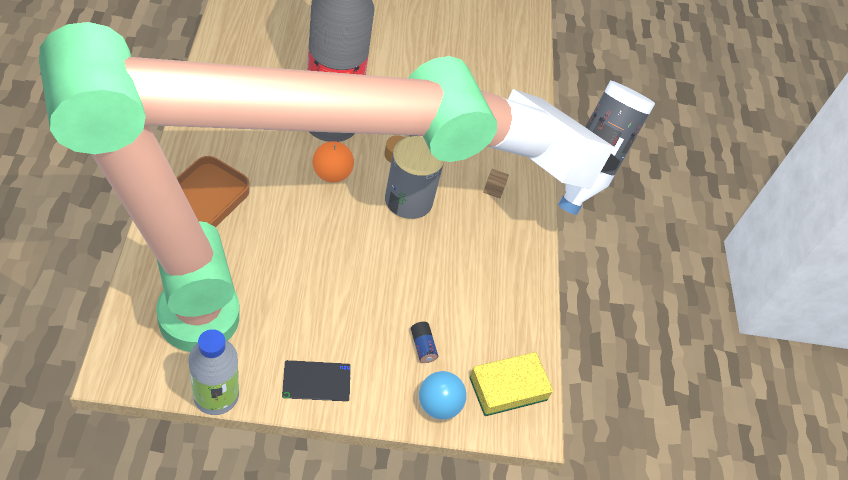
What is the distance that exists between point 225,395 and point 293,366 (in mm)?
114

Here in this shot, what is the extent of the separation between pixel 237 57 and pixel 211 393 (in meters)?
0.645

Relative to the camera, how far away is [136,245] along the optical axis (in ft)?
3.953

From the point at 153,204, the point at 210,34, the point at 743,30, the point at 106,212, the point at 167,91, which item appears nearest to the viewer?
the point at 167,91

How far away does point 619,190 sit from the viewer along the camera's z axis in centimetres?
238.9

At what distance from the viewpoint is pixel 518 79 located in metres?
1.525

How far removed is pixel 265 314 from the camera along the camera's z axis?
1172mm

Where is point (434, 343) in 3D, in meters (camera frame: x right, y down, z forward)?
(0.014, 0.138, 1.163)

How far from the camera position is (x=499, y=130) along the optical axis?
992 millimetres

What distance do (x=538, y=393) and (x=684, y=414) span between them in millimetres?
1006

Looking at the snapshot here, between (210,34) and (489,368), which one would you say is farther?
(210,34)

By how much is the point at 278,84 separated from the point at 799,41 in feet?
8.375

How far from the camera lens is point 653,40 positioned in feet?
9.181

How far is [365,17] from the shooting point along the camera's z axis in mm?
1196

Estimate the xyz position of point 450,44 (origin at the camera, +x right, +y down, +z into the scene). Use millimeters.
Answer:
(47, -348, 1551)

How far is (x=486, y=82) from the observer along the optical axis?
1.507m

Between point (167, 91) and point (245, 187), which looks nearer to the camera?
point (167, 91)
